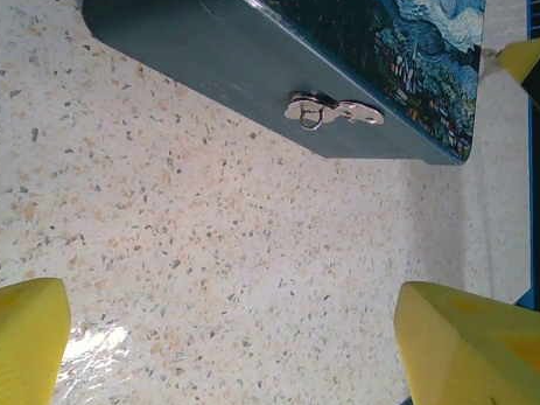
tin (x, y) = 190,8
